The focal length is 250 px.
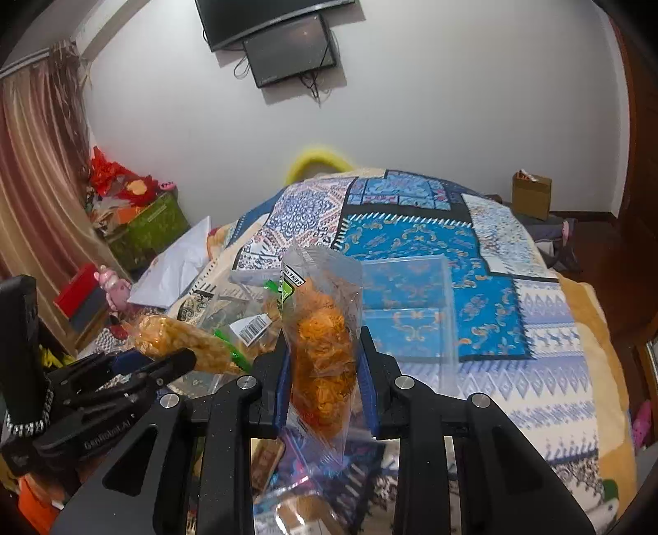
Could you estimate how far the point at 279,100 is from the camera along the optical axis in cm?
104.1

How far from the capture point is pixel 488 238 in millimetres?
338

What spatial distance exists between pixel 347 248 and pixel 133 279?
5.383 feet

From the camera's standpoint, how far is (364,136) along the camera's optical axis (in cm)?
111.5

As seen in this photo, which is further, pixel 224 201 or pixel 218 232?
pixel 224 201

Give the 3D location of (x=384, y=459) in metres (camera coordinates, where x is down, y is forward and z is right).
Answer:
(0.156, 0.162, 0.047)

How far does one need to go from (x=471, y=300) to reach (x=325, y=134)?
3.731 feet

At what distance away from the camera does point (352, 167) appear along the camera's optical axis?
1.23 metres

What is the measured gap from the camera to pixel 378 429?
0.06m

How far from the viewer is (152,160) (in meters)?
1.30

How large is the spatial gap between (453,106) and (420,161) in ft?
1.12

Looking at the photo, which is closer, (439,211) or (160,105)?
(439,211)

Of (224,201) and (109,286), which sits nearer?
(109,286)

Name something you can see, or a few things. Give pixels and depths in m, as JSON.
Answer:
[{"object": "cardboard box", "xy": [532, 193], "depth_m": 0.824}]

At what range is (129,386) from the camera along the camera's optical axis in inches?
3.99

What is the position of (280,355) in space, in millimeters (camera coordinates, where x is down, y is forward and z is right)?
(35, 95, -19)

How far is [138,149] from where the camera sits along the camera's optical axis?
4.093 feet

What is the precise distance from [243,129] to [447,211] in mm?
1186
